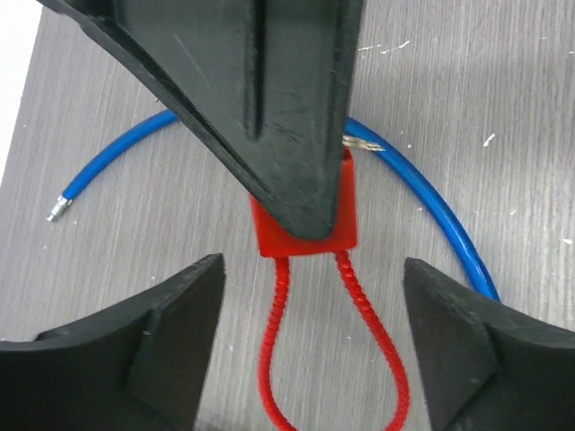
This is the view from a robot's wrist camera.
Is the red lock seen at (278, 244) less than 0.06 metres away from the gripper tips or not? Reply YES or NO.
YES
